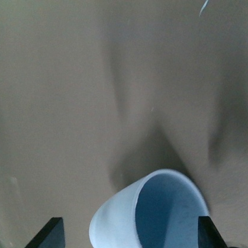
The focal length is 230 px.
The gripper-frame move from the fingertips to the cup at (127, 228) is 0.2 centimeters to the left, 0.9 centimeters up and 1.3 centimeters back.
